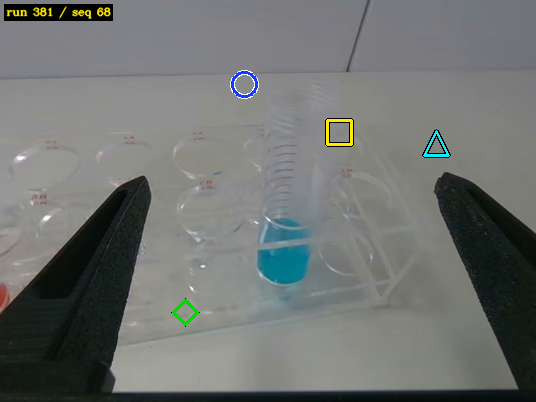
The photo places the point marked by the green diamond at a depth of 8 inches.
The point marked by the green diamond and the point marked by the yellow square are 8 inches apart.
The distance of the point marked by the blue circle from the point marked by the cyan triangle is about 8 inches.
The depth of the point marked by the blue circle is 14 inches.
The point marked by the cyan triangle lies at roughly 13 inches from the camera.
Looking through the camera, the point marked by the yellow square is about 13 inches away.
